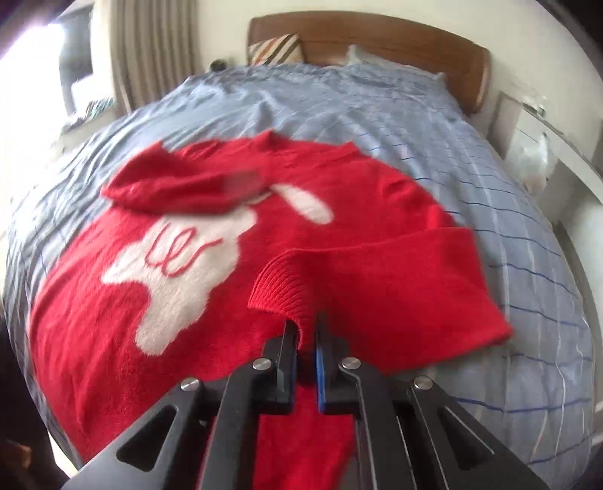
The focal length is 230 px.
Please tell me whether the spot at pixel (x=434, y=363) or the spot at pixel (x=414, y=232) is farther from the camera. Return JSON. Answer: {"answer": "spot at pixel (x=414, y=232)"}
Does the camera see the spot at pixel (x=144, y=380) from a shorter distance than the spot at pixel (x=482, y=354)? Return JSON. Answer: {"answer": true}
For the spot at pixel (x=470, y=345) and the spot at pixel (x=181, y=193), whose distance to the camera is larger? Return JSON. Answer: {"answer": "spot at pixel (x=181, y=193)"}
